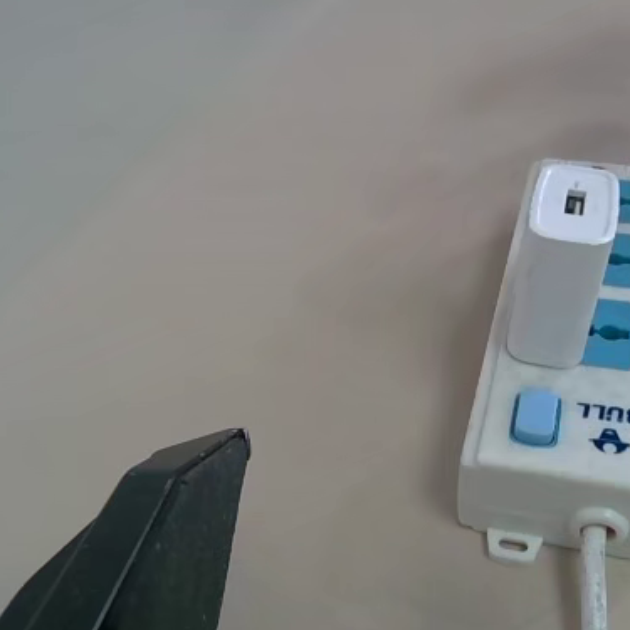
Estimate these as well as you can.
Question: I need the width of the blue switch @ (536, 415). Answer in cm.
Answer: 1.2 centimetres

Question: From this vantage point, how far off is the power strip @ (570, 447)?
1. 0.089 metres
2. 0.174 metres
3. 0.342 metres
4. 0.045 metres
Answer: 2.

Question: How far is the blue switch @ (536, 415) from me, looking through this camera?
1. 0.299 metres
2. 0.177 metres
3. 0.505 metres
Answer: 2.

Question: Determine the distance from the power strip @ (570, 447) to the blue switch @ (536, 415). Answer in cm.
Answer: 1.2 centimetres

